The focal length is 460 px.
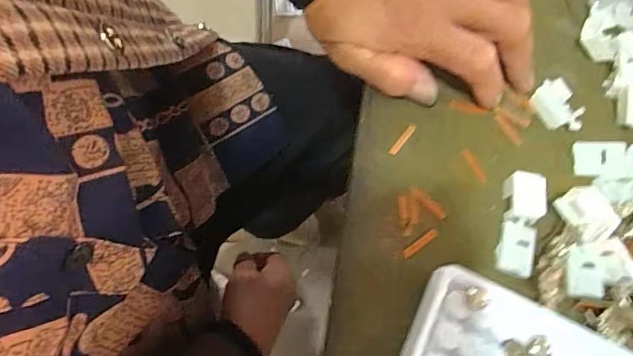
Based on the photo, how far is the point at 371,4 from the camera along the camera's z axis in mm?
261

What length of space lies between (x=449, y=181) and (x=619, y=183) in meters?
0.100

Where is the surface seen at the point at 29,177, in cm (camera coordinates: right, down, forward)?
(-11.2, 0.0, 17.7)

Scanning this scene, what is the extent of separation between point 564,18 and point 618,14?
0.030m

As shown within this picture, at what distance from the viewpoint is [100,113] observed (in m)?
0.224

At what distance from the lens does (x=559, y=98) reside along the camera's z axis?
280 mm

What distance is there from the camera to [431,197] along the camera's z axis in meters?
0.260

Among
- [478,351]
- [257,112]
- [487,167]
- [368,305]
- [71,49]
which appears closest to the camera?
[71,49]

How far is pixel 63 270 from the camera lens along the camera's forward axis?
19.8cm

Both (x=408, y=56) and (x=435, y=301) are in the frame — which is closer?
(x=435, y=301)

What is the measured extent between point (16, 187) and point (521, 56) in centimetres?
25.8

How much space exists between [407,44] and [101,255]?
0.193 m

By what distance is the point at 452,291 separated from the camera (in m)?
0.227

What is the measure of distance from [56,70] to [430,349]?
205 mm

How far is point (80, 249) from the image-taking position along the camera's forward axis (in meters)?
0.201

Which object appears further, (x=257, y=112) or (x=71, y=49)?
(x=257, y=112)

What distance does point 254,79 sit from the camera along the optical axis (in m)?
0.423

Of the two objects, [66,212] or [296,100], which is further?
[296,100]

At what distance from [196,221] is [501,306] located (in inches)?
9.12

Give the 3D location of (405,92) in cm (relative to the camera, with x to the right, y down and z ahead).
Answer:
(5.1, -4.9, 26.8)

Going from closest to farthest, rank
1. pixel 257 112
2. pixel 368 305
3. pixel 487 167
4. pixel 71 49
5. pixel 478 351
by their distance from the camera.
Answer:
pixel 71 49 < pixel 478 351 < pixel 368 305 < pixel 487 167 < pixel 257 112

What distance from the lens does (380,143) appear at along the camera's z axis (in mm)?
270

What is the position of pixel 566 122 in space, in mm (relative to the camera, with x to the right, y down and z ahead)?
(150, -33, 281)
